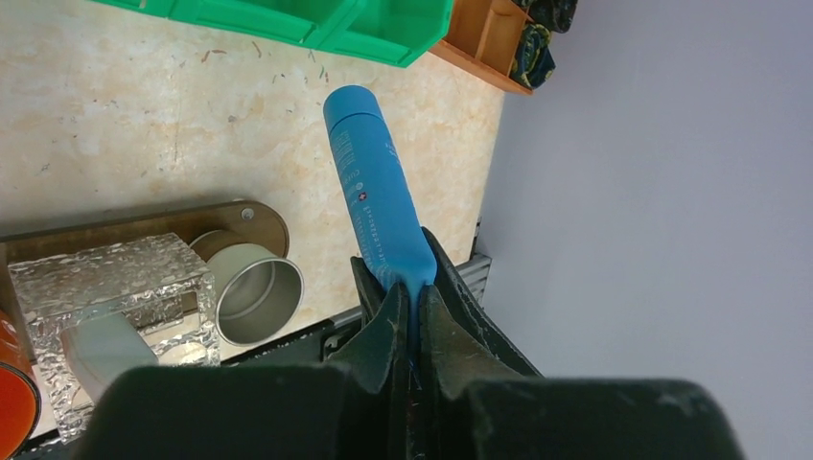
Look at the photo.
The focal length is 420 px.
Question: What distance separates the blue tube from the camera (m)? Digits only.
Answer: 0.152

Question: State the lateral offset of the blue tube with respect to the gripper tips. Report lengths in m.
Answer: left: 0.006

